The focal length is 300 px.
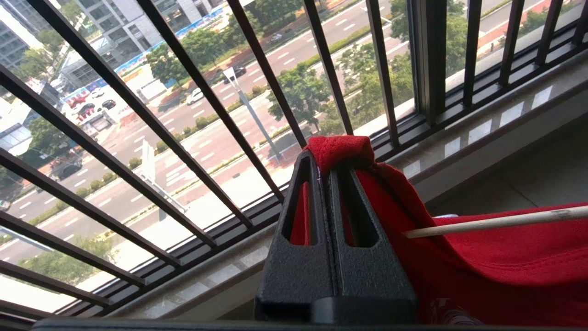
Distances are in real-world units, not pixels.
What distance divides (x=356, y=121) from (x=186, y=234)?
24.86 inches

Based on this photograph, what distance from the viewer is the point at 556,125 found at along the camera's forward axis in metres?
1.014

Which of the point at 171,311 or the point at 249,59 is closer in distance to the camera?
the point at 249,59

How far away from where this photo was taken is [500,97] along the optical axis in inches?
37.11

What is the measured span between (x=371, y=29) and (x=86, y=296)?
1121 millimetres

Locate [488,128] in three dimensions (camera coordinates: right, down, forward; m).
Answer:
(0.586, -0.119, 0.905)

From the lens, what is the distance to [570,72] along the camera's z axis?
0.915 metres

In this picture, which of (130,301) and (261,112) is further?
(130,301)

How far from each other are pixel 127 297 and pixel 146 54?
774 millimetres

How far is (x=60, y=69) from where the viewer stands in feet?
1.797

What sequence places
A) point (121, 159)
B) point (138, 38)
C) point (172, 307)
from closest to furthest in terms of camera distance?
point (138, 38), point (121, 159), point (172, 307)

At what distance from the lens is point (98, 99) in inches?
23.70

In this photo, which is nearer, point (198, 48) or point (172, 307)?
point (198, 48)

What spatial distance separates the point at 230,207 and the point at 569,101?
1119 mm

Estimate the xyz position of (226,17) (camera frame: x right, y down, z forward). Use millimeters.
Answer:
(-136, -296, 588)

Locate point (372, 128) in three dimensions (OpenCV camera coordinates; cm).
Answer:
(24.1, -12.2, 93.2)

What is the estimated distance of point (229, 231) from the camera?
0.910 metres

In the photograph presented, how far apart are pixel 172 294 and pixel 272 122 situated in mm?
630

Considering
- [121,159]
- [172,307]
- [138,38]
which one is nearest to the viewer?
[138,38]

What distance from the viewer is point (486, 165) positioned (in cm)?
102.9

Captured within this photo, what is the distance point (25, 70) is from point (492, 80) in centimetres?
116.5

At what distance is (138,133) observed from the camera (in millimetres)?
677

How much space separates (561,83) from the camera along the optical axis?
2.975ft
